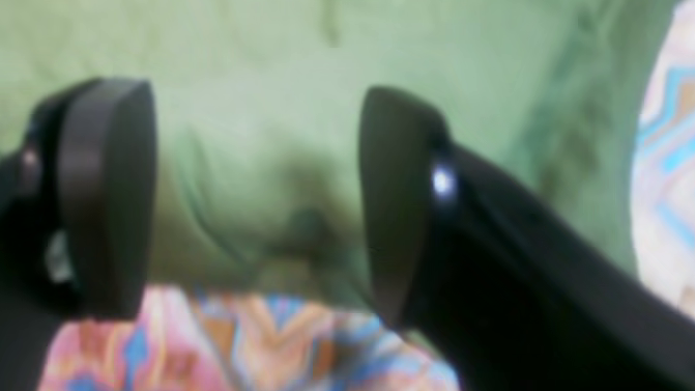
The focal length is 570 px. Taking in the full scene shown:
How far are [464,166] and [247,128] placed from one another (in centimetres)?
18.0

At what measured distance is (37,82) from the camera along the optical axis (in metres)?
0.260

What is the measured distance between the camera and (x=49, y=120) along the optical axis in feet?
0.266

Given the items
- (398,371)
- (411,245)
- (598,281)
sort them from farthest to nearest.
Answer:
1. (398,371)
2. (411,245)
3. (598,281)

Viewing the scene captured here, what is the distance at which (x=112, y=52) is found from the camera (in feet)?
0.860

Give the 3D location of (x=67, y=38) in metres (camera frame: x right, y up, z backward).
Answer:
(-0.141, 0.079, -0.263)

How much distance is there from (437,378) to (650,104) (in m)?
0.140

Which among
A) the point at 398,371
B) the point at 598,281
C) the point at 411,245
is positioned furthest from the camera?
the point at 398,371

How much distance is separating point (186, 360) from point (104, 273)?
17.6 cm

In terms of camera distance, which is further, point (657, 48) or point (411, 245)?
point (657, 48)

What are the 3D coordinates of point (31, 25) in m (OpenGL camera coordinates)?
(-0.162, 0.087, -0.264)

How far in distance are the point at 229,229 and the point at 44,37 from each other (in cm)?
14.0

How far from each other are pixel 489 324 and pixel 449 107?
181 mm

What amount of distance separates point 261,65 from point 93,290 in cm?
18.7

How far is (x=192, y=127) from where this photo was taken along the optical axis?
257 mm

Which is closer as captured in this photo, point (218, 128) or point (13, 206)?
point (13, 206)

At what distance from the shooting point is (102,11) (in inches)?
10.40

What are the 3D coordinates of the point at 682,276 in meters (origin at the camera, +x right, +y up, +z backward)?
(0.126, -0.030, -0.246)

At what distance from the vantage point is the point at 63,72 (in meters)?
0.261

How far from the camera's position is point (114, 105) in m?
0.086

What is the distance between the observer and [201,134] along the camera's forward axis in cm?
25.6

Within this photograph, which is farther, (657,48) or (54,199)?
(657,48)

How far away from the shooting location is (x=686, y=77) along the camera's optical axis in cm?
25.3
